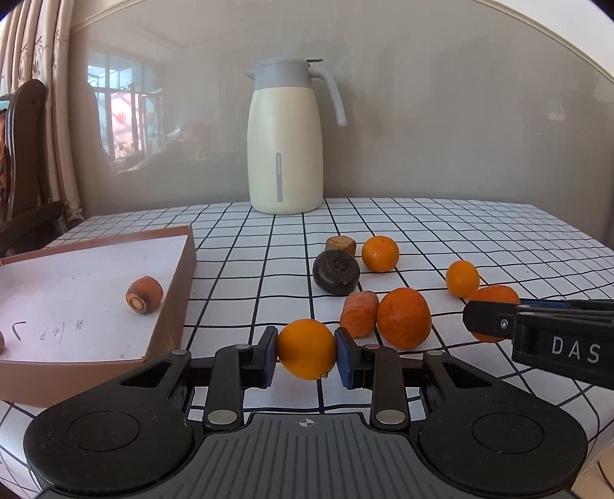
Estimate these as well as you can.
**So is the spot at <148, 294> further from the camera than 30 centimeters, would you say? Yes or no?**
no

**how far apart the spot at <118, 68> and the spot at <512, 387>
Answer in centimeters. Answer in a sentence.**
I'd say 80.6 centimeters.

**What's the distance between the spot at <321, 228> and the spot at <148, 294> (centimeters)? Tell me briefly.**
Roughly 26.6 centimeters in a straight line.

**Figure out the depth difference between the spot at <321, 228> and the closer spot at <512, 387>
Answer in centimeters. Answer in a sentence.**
The spot at <321, 228> sits 35.6 centimeters further back.

